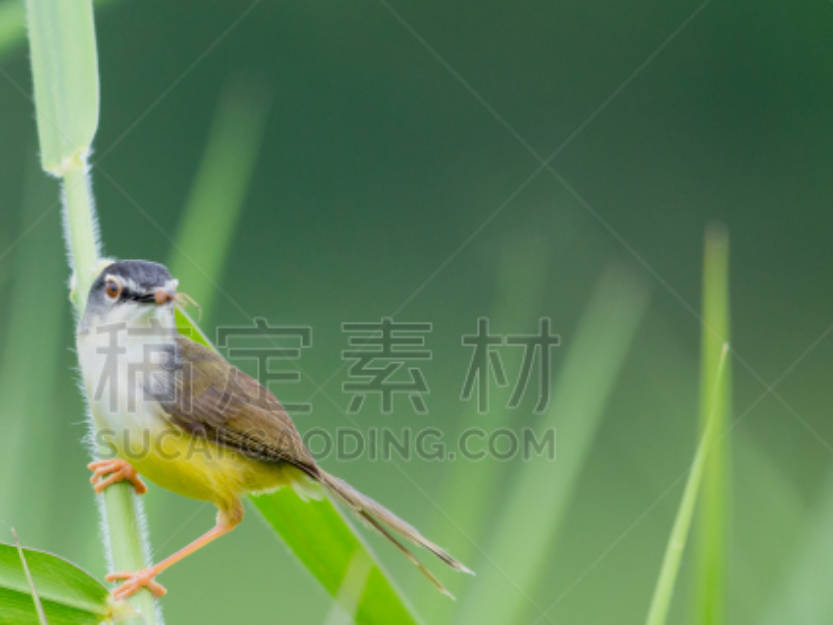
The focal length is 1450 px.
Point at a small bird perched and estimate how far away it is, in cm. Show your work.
Position in the image: (197, 417)
Edges: (79, 319), (444, 590)
Span in pixels = sqrt((444 - 79)^2 + (590 - 319)^2) = 455 px
Physical span: about 12.3 cm
Depth = focal length * physical span / span in pixels = 1450 * 12.3 / 455 = 39.2 cm
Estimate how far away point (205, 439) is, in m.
0.402
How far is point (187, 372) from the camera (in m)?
0.407
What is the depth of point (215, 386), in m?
0.406
